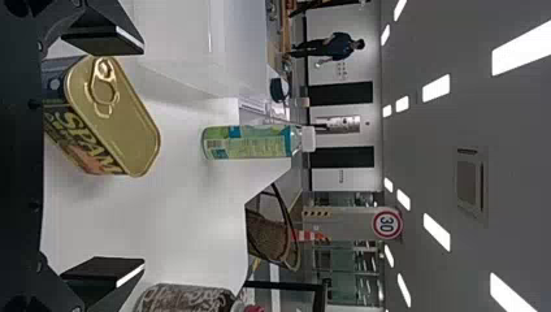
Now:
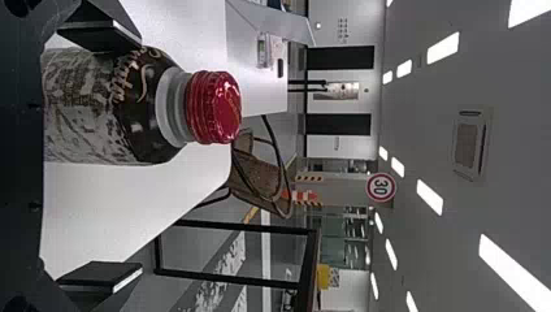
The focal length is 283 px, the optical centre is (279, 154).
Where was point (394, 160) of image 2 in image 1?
[399, 192]
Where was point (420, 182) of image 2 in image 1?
[426, 216]
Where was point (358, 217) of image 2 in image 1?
[367, 250]
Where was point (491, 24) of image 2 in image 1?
[478, 71]
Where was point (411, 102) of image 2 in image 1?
[411, 136]
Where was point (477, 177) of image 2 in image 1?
[480, 214]
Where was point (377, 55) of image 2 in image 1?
[375, 90]
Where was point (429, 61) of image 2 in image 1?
[425, 99]
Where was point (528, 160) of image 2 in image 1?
[526, 200]
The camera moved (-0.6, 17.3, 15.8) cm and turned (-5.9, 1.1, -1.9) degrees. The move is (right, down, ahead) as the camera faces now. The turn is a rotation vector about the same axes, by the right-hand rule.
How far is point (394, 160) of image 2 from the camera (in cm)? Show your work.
Same point in image 1: (399, 192)
Lens distortion: small
With the camera's turn undone = (399, 192) rotated by (5.9, -1.1, 1.9) degrees = (391, 166)
Disparity in y = 166 − 160 = 6 px, too small to triangulate
Estimated depth ≈ 678.7 cm
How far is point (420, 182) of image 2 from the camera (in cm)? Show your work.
Same point in image 1: (426, 216)
Lens distortion: small
With the camera's turn undone = (426, 216) rotated by (5.9, -1.1, 1.9) degrees = (415, 190)
Disparity in y = 190 − 182 = 8 px, too small to triangulate
Estimated depth ≈ 510.8 cm
